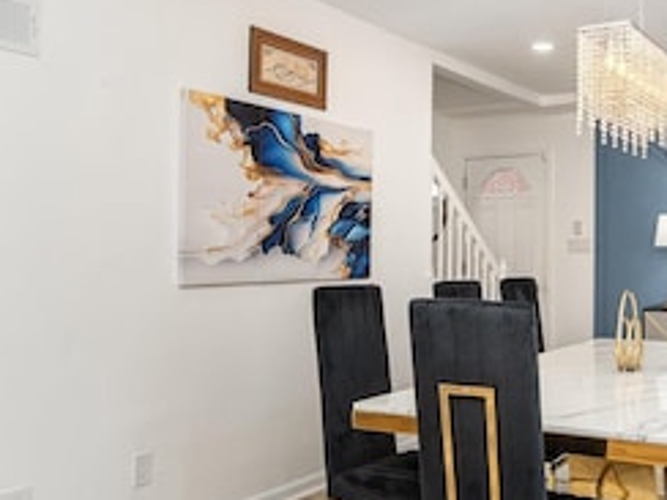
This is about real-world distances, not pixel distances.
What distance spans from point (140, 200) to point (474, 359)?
1998 millimetres

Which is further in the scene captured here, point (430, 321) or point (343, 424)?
point (343, 424)

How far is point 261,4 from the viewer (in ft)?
12.7

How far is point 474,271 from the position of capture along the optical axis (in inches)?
217

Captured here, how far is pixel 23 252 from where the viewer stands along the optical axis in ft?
9.97

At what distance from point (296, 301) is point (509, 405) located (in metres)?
2.41

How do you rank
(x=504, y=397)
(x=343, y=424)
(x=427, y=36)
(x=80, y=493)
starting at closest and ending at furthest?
1. (x=504, y=397)
2. (x=343, y=424)
3. (x=80, y=493)
4. (x=427, y=36)

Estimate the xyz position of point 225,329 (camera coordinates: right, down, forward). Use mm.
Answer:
(-447, 365, 3741)

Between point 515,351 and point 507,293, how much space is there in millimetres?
2670

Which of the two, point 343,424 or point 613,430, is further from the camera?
point 343,424

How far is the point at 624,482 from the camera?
2.58 metres

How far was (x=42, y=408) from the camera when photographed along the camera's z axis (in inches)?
122

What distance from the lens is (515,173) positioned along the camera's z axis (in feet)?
22.4

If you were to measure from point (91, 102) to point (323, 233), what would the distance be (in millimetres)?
1332

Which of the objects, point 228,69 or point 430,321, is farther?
point 228,69

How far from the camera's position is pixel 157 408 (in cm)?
346

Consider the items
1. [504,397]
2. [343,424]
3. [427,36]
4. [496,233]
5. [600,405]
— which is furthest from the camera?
[496,233]

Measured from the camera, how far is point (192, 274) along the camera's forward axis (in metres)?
3.57

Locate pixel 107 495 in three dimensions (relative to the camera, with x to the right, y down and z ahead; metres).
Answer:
(-0.82, 0.96, 3.28)

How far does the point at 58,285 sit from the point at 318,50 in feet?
5.87

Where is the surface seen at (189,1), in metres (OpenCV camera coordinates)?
(-0.57, -1.07, 3.57)

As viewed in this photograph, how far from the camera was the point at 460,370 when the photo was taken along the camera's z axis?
5.88 ft

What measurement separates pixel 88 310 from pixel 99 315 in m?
0.05
